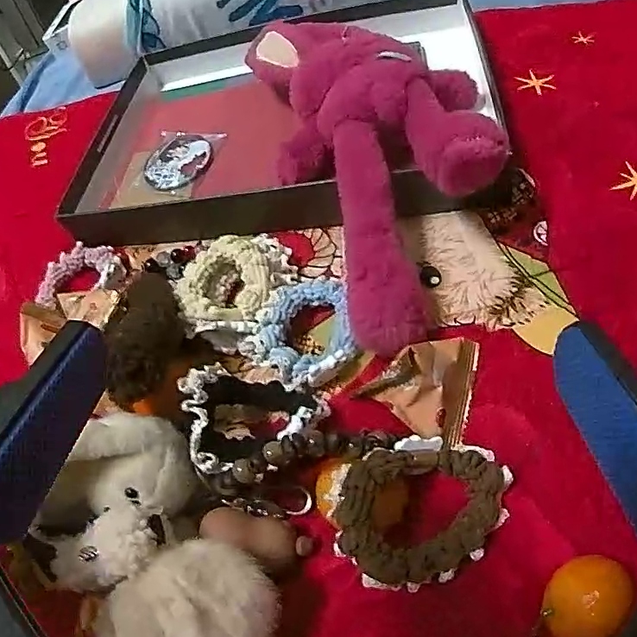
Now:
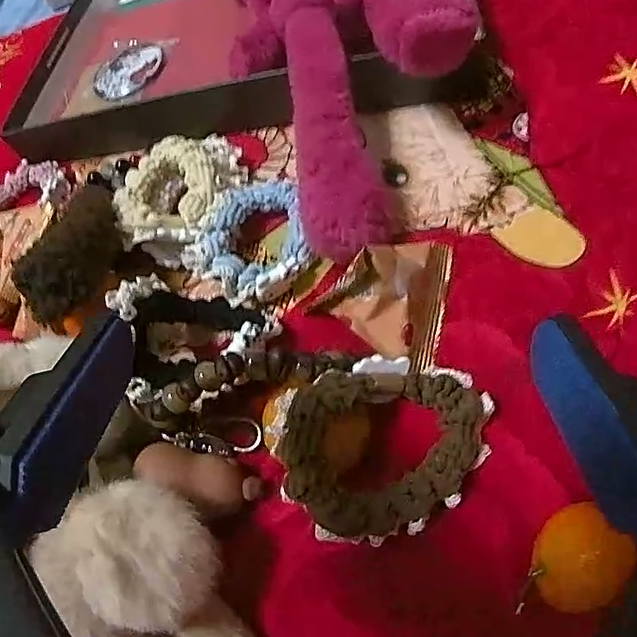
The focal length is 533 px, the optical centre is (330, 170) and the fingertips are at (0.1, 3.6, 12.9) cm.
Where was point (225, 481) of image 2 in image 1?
[281, 539]
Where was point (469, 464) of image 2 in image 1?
[491, 525]
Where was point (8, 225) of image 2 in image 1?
[71, 307]
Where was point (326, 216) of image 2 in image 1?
[373, 317]
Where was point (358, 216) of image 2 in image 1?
[400, 317]
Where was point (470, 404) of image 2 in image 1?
[493, 475]
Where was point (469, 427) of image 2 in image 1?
[492, 495]
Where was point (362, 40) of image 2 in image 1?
[401, 152]
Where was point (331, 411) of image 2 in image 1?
[379, 483]
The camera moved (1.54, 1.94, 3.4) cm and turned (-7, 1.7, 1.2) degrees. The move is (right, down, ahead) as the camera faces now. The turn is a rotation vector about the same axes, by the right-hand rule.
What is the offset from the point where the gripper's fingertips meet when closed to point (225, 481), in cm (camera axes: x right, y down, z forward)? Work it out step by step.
In image 1: (281, 539)
Lens distortion: too large to triangulate
Estimated depth ≈ 16.7 cm
Right of the camera ≈ -3.8 cm
Down from the camera ≈ 11.3 cm
Offset = (right, down, depth) - fingertips = (-3.8, 11.3, 16.7) - (0.1, 3.6, 12.9) = (-3.9, 7.7, 3.8) cm
Would closing now pinch that exact spot? no
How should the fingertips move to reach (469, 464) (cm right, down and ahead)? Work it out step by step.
In image 1: (491, 525)
Lens distortion: too large to triangulate
Estimated depth ≈ 15.8 cm
Right of the camera ≈ 4.8 cm
Down from the camera ≈ 10.1 cm
Offset = (right, down, depth) - fingertips = (4.8, 10.1, 15.8) - (0.1, 3.6, 12.9) = (4.7, 6.5, 2.9) cm
Would closing now pinch that exact spot? no
